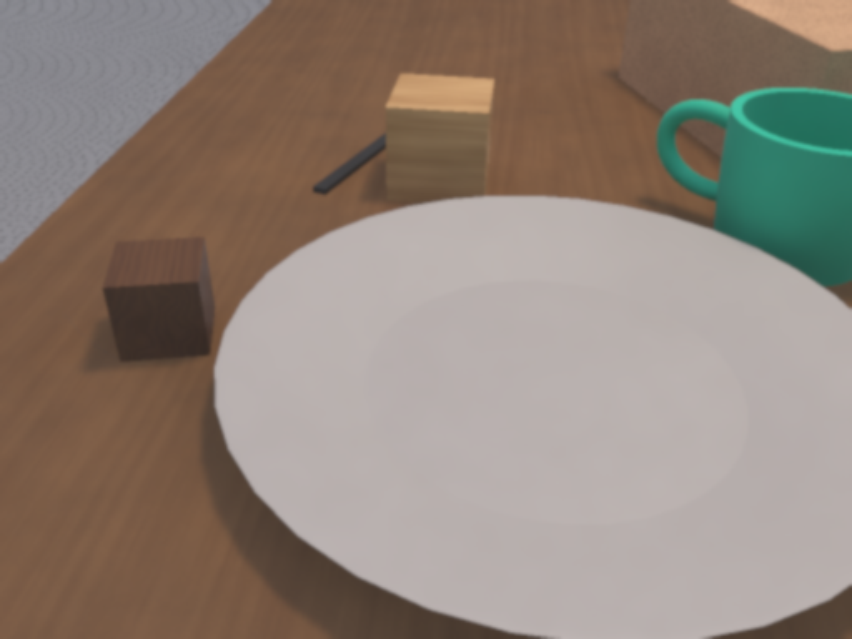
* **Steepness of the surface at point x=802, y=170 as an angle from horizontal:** 88°
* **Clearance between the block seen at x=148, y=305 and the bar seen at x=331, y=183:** 0.12 m
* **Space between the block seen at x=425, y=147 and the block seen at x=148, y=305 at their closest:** 0.13 m
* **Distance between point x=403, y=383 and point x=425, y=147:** 0.16 m
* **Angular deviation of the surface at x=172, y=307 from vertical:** 0°
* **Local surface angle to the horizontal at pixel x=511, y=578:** 19°
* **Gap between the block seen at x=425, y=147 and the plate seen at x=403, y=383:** 0.03 m
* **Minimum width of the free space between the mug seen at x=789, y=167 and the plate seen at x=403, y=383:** 0.01 m
